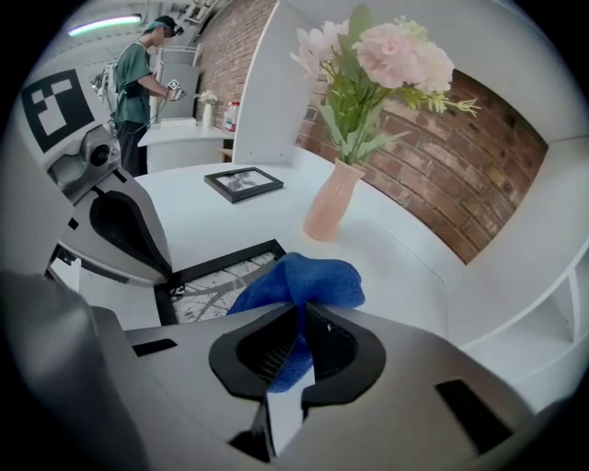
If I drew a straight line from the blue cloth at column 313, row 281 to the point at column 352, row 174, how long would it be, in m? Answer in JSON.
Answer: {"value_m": 0.143}
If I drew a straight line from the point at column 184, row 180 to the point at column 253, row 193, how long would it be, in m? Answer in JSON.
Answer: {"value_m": 0.167}
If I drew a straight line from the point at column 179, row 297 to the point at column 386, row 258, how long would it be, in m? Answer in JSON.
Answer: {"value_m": 0.344}
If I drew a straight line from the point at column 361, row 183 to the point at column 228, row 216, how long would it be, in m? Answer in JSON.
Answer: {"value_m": 0.365}
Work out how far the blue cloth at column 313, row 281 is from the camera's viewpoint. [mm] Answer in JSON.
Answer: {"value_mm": 108}
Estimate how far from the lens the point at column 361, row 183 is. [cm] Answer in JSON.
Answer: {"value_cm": 38.3}
